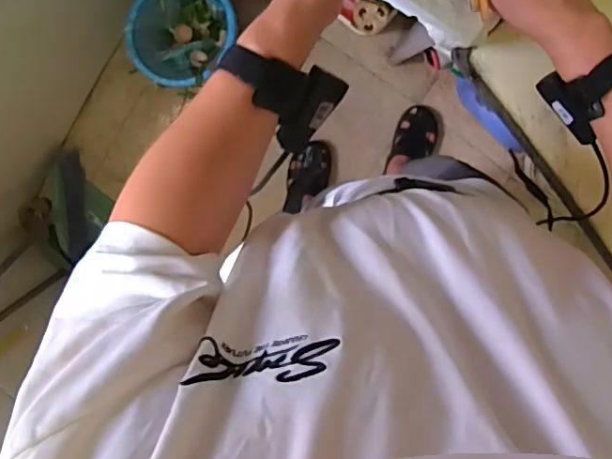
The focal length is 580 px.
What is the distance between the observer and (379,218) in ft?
1.327

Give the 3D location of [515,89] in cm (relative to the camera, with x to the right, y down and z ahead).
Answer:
(24.0, -16.0, 61.5)

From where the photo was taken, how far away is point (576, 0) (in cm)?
38.1

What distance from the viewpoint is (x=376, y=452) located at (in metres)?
0.227

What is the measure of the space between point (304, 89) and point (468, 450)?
0.282 m

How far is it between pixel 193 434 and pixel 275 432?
36mm

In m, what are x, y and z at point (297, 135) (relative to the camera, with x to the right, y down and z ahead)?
(-0.007, -0.072, 0.438)

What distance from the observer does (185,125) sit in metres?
0.372

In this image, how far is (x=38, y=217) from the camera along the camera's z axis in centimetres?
132.9

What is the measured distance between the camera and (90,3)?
3.440 ft

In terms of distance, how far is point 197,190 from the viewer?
0.370 meters

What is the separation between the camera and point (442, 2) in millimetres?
481

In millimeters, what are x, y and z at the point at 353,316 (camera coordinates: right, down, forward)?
(24, 45, 298)

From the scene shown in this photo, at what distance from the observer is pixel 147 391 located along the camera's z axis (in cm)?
25.5
